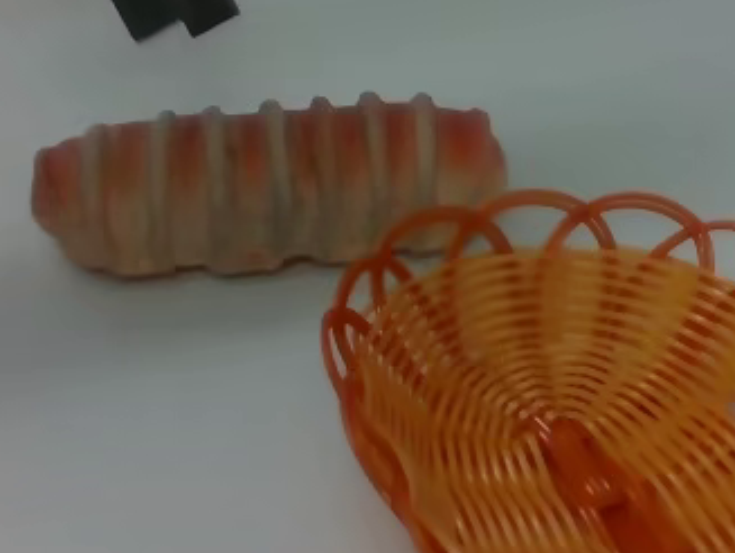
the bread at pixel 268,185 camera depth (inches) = 16
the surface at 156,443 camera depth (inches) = 14
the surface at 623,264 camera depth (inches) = 14
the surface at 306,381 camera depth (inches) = 14
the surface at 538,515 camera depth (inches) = 12
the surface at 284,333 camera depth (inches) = 15
